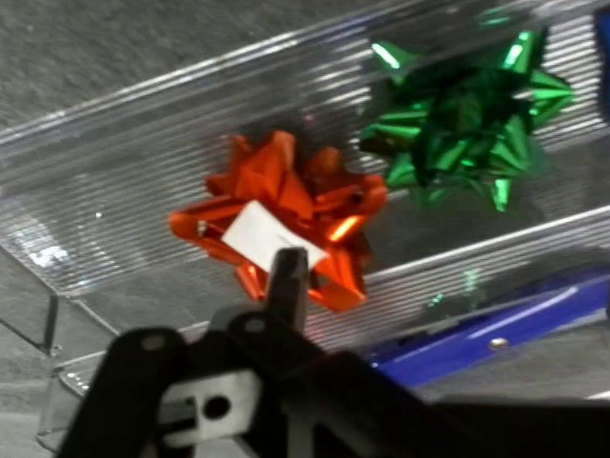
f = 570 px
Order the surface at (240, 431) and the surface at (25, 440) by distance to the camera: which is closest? The surface at (240, 431).
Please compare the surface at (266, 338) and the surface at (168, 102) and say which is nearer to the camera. The surface at (266, 338).
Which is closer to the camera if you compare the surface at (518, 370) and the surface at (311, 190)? The surface at (311, 190).
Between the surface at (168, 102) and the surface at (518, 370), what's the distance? 0.285m.
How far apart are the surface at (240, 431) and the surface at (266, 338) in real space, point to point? 0.022m.
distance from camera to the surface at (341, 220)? 0.186m.
